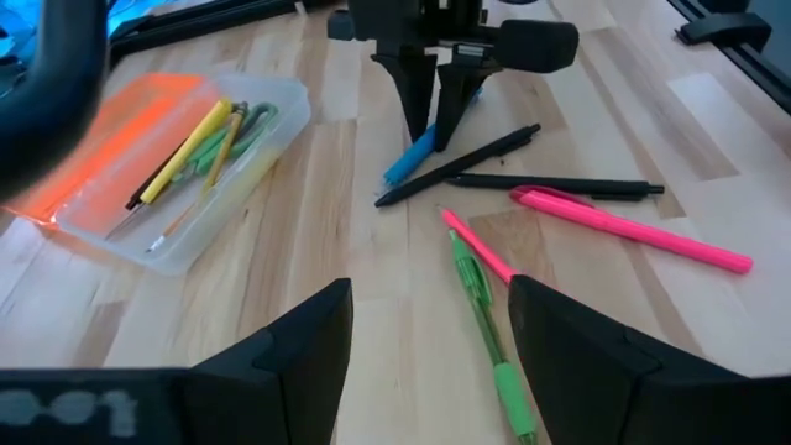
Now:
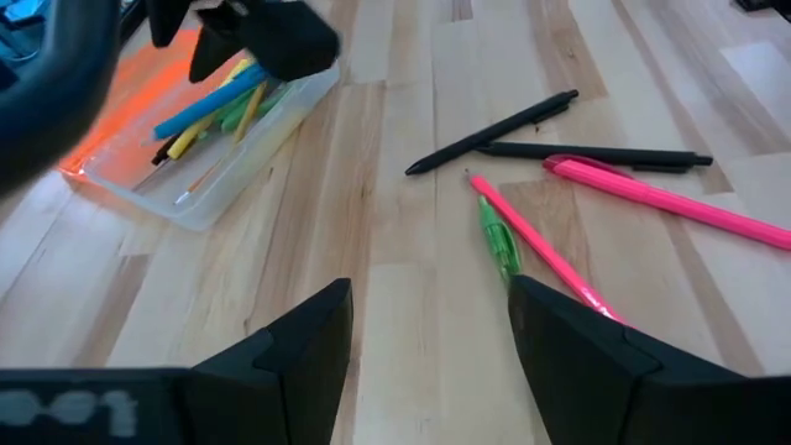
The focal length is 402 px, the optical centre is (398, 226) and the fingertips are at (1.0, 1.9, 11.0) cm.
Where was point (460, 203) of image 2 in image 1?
[432, 236]
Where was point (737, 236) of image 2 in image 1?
[690, 260]
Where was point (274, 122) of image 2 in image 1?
[249, 163]
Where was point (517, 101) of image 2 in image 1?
[483, 136]
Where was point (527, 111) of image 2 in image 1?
[492, 145]
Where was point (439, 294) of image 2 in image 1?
[414, 330]
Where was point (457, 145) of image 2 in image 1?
[427, 177]
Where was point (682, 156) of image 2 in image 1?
[637, 185]
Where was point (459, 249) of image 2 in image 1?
[432, 282]
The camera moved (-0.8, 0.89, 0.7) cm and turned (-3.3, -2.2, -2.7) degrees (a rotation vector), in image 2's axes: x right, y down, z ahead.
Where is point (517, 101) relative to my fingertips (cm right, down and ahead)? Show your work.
Match in image 1: (483, 136)
Lens distortion: small
With the camera's turn undone = (483, 136) rotated by (3.3, 2.2, 2.7) degrees = (505, 115)
Shift in y = 115 - 101 = 14 px
Pixels from centre = 115 - 226 = -111 px
Depth = (focal length · move down - pixels from centre · move ahead) / shift = (402 · 0.89 - (-111) · 0.7) / 14 = (357.78 - (-77.7)) / 14 = 435.48 / 14 = 31.1 cm
Right of the camera = (x - centre x) · depth / focal length = (517 - 398) · 31.1 / 402 = 9.2 cm
Down from the camera = (y - centre y) · depth / focal length = (101 - 226) · 31.1 / 402 = -9.7 cm
From the fingertips = (right, down, depth) - fingertips = (9.2, -9.7, 31.1) - (1.0, 1.9, 11.0) = (8.2, -11.6, 20.1) cm
Between the fingers? no
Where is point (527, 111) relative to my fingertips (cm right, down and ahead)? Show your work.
Match in image 1: (492, 145)
Lens distortion: small
With the camera's turn undone = (492, 145) rotated by (3.3, 2.2, 2.7) degrees = (514, 125)
Shift in y = 125 - 111 = 14 px
Pixels from centre = 125 - 226 = -101 px
Depth = (focal length · move down - pixels from centre · move ahead) / shift = (402 · 0.89 - (-101) · 0.7) / 14 = (357.78 - (-70.7)) / 14 = 428.48 / 14 = 30.6 cm
Right of the camera = (x - centre x) · depth / focal length = (527 - 398) · 30.6 / 402 = 9.8 cm
Down from the camera = (y - centre y) · depth / focal length = (111 - 226) · 30.6 / 402 = -8.8 cm
From the fingertips = (right, down, depth) - fingertips = (9.8, -8.8, 30.6) - (1.0, 1.9, 11.0) = (8.8, -10.7, 19.6) cm
Between the fingers? no
